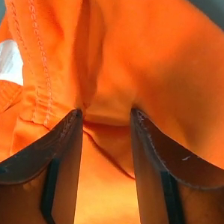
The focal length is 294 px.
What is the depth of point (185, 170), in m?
0.075
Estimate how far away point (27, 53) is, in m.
0.144
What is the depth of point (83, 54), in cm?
14.4
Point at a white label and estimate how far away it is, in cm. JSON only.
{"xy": [6, 63], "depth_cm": 16.3}
